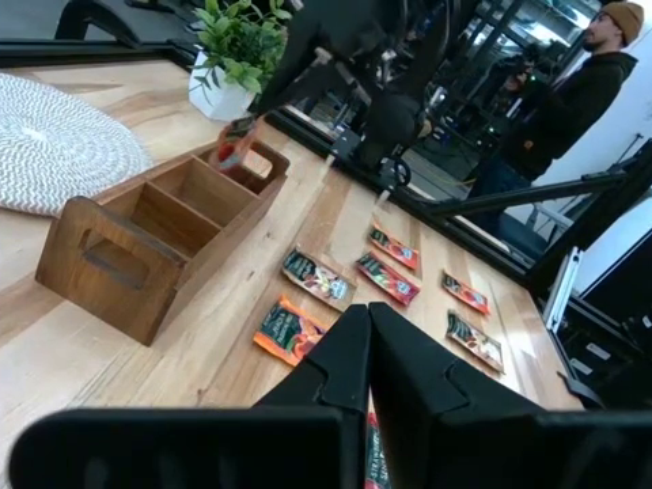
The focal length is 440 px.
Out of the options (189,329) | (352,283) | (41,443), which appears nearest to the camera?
(41,443)

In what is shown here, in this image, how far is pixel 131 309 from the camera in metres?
0.265

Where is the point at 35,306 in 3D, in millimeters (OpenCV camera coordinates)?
(-164, 35, 248)

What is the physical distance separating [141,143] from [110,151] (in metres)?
0.051

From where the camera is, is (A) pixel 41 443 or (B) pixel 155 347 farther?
(B) pixel 155 347

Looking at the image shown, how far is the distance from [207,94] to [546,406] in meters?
0.568

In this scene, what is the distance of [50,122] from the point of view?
381 mm

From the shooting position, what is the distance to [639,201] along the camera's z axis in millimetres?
686

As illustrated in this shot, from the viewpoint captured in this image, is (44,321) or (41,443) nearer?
(41,443)

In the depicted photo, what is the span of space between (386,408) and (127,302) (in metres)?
0.223

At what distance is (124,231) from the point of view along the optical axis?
23.7cm

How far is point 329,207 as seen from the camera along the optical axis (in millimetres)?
593

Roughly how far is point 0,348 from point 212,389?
0.112m

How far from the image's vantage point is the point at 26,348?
0.742 ft

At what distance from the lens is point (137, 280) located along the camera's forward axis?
0.261m

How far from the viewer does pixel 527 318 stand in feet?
2.206

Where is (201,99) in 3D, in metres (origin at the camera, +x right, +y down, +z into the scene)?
(-0.171, -0.199, 0.609)

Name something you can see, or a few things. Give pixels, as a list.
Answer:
- person (587,95)
